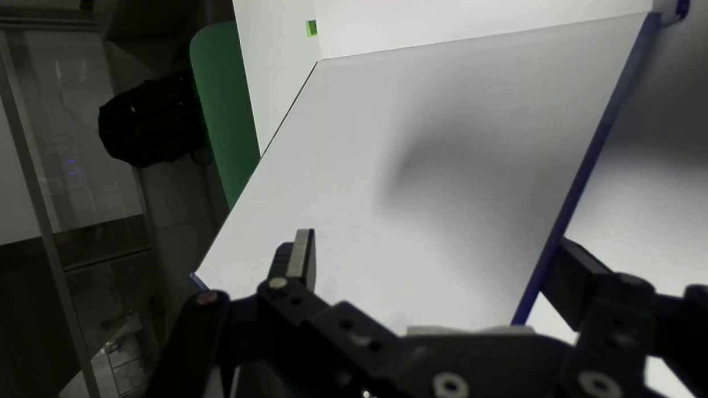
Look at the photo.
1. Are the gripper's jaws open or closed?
The gripper's jaws are open.
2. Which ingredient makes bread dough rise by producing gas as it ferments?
Yeast makes bread dough rise.
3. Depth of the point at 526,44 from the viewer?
8.1 inches
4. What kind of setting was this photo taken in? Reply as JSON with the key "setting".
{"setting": "indoor room"}
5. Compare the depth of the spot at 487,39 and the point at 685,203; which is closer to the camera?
the point at 685,203
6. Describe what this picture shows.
A black gripper reaches toward a flat white panel with a dark blue edge, with a green rounded object and a black bag in the dim background.
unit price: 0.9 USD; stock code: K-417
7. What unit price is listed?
The listed unit price is 0.9 USD.
